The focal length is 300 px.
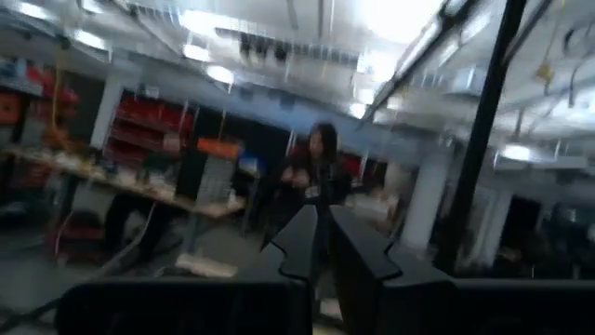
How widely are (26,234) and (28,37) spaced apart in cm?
290.9

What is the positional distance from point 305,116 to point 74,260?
11.372 feet

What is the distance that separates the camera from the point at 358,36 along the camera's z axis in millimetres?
3256

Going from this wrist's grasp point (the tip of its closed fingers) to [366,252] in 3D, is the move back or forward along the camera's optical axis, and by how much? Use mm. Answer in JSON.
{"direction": "back", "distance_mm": 38}

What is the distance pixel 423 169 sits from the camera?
483.0 centimetres

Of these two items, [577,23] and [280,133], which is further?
[280,133]

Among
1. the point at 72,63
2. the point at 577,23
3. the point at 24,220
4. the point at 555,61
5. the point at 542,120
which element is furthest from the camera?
the point at 72,63

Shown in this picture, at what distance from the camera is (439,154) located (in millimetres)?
4823

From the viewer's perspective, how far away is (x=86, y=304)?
0.035 metres

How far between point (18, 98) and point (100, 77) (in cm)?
195.1

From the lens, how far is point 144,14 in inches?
148.21

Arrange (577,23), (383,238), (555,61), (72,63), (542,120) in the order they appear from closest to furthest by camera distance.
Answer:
(383,238) < (577,23) < (555,61) < (542,120) < (72,63)

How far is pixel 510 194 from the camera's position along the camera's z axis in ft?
15.092

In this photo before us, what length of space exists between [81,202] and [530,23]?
154.12 inches

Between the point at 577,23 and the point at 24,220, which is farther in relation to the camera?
the point at 24,220

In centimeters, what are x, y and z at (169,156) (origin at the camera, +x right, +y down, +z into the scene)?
(-133.1, -14.4, 308.0)

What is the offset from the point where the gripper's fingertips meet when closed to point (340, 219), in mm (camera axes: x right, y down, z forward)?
(3, -4, -17)

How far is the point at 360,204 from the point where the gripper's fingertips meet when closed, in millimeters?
2514

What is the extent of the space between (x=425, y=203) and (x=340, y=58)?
266.3 cm

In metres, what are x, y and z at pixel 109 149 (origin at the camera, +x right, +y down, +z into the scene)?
(-2.950, -0.333, 4.633)

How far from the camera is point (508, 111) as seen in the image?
3.669 m

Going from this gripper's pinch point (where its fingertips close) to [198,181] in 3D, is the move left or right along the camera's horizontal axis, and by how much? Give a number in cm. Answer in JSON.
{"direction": "left", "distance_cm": 80.8}

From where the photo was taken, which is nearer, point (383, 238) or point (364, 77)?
point (383, 238)

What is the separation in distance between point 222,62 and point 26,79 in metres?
2.289

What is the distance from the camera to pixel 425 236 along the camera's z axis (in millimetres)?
4753

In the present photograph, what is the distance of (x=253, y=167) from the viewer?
4865 millimetres

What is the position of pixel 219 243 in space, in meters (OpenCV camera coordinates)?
(-1.054, 0.958, 3.980)
